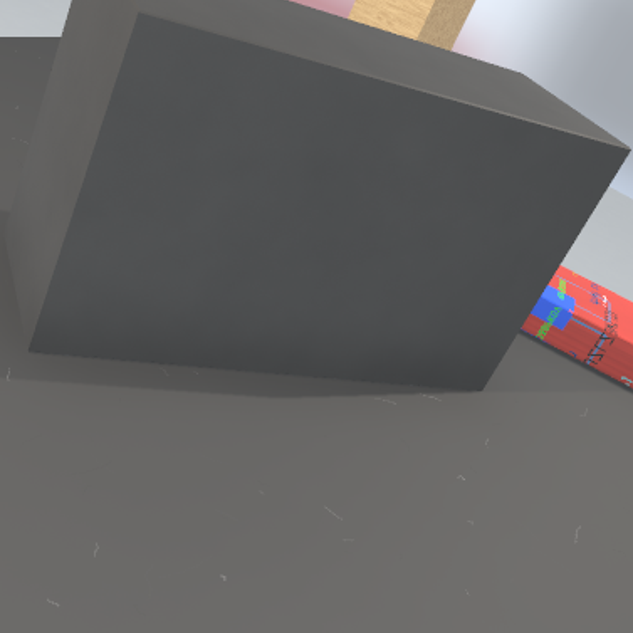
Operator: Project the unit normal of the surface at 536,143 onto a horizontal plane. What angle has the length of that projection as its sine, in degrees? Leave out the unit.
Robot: 90
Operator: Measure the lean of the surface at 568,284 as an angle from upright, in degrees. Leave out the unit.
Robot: 90
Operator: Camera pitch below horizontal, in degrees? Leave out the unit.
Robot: 28
